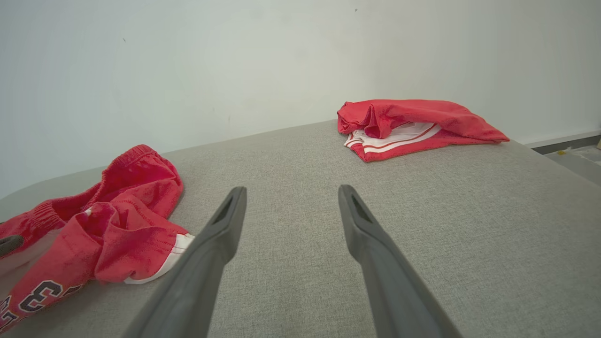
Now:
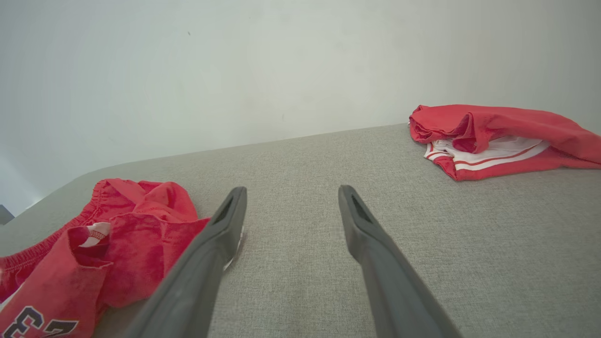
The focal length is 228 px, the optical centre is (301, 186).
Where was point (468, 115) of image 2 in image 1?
[370, 107]
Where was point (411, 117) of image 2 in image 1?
[338, 113]
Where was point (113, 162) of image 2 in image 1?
[49, 177]
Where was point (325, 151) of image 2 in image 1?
[262, 147]
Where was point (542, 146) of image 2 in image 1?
[436, 129]
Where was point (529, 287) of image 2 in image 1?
[410, 237]
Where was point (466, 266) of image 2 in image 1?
hidden
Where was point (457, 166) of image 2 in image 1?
[365, 150]
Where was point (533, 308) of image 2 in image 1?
[410, 251]
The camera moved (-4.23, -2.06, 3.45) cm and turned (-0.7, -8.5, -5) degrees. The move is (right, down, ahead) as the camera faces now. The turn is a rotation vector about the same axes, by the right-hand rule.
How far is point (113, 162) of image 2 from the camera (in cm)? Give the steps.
Match in image 1: (49, 177)
Lens distortion: too large to triangulate
Depth ≈ 77.9 cm
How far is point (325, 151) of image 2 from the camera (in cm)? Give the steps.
Match in image 1: (262, 147)
Lens distortion: small
With the camera's turn undone = (262, 147) rotated by (0.7, 8.5, 5) degrees = (300, 143)
Shift in x = 300 − 325 = -25 px
Pixels from centre = 300 − 301 = -1 px
Depth = (focal length × move right − pixels from centre × move ahead) ÷ shift = (228 × (-4.23) − (-1) × 3.45) ÷ (-25) = (-964.44 − (-3.45)) ÷ (-25) = -960.99 ÷ (-25) = 38.4 cm
